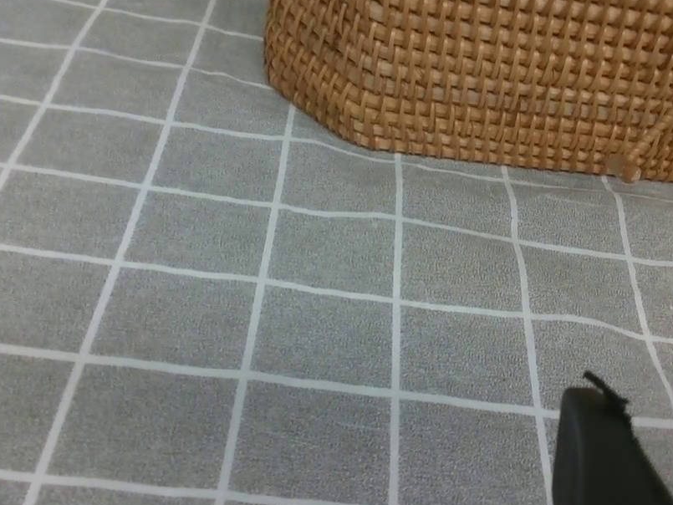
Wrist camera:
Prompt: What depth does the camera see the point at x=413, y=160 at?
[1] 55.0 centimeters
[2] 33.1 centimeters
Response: [2]

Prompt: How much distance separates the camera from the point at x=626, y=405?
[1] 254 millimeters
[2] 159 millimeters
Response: [1]

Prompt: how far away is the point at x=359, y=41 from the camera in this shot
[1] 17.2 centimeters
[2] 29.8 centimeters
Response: [2]

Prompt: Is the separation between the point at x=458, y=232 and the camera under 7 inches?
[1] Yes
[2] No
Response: [2]

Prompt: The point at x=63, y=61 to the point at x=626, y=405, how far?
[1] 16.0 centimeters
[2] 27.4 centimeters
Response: [2]

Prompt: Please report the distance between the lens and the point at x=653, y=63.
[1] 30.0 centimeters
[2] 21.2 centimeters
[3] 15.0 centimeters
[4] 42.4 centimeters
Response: [1]

